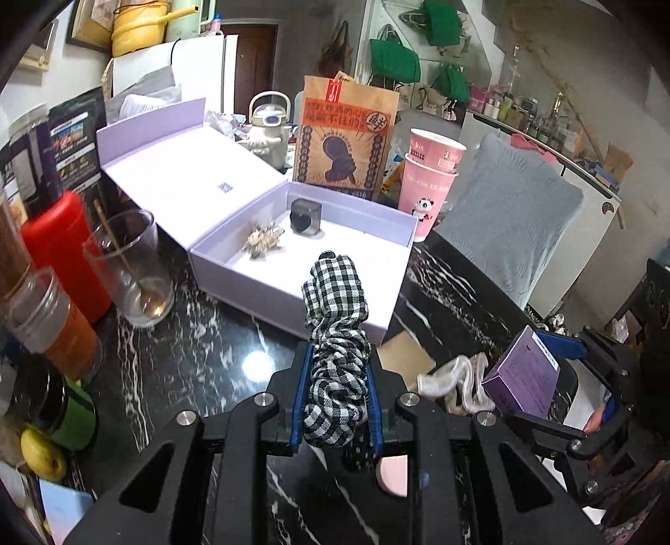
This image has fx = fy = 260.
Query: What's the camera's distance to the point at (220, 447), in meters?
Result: 0.063m
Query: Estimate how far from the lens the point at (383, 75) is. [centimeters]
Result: 143.7cm
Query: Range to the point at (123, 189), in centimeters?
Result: 23.0cm
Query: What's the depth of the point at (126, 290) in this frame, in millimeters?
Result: 190mm
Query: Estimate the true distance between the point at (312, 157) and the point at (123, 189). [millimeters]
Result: 291mm
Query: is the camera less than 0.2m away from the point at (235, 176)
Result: no
